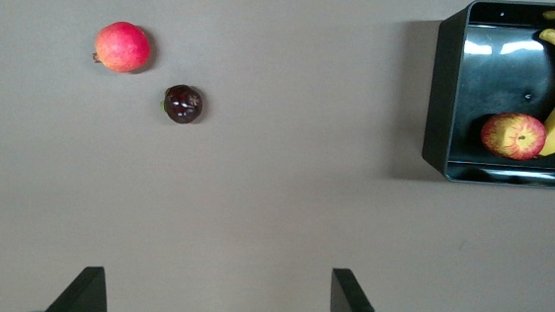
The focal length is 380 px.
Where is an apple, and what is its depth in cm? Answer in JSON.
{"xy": [514, 134], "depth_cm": 54.3}
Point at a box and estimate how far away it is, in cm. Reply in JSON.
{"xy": [438, 90], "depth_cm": 57.0}
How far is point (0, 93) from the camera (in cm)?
64.7
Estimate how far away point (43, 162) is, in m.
0.662
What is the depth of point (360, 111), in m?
0.617
